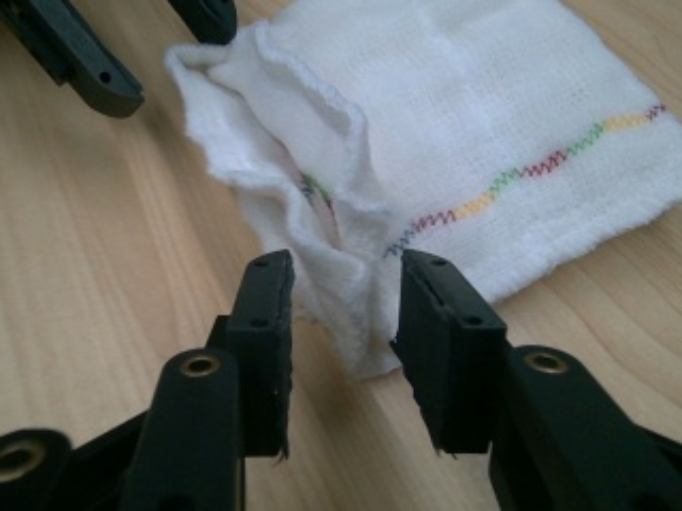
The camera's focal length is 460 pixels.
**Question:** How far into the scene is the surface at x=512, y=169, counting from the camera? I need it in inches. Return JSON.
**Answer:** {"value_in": 5.4}

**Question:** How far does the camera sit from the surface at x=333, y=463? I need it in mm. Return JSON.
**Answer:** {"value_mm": 116}

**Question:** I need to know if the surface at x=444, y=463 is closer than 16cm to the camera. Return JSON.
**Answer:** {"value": true}

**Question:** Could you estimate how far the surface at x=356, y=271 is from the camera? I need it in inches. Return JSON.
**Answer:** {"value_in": 3.7}

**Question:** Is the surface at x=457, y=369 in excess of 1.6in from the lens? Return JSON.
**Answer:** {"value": true}

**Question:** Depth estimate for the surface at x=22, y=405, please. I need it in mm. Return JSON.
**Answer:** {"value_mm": 116}

